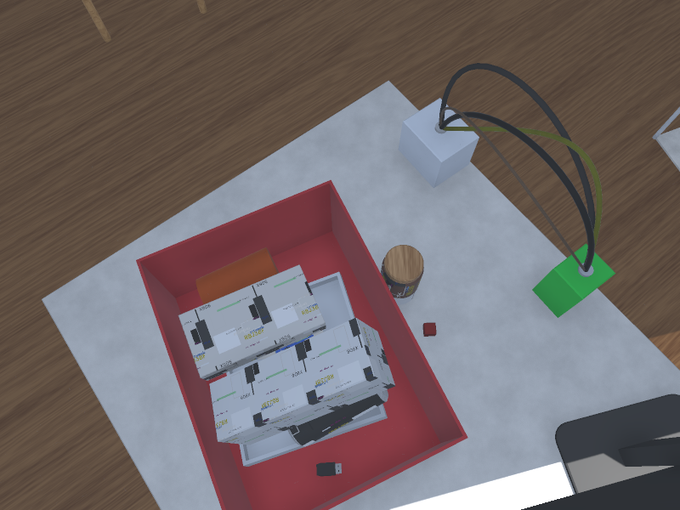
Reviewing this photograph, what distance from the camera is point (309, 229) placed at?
0.893 meters

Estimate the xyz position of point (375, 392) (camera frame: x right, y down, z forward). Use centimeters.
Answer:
(4.3, 16.7, 64.5)

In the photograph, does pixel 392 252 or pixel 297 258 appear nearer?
pixel 392 252

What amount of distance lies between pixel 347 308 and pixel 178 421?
31.5 centimetres

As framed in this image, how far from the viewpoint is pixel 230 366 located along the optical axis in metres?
0.708

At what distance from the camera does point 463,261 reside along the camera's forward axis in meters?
0.916

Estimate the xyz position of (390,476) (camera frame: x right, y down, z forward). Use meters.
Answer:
(0.060, 0.263, 0.630)

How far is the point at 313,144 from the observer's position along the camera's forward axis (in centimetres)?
101.0

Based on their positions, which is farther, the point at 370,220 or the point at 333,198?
the point at 370,220

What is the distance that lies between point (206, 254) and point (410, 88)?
1.344 meters

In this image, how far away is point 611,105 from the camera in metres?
1.881

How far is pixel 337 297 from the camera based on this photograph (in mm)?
818

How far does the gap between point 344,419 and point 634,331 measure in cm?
51.7

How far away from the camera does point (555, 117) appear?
0.709 meters

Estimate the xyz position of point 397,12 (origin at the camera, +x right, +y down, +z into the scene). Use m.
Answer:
(0.223, -0.944, 2.061)

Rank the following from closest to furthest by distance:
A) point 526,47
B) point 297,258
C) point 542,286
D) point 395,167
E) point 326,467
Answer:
point 326,467 < point 542,286 < point 297,258 < point 395,167 < point 526,47

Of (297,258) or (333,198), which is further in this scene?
(297,258)

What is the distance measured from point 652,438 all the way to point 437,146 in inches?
22.01

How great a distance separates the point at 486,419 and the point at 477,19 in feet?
5.637

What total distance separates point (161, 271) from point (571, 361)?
65.7 centimetres

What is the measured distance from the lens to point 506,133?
1842mm

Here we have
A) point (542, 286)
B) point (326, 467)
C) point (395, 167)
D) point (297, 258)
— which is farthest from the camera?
point (395, 167)

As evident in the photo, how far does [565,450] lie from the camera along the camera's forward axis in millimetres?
788
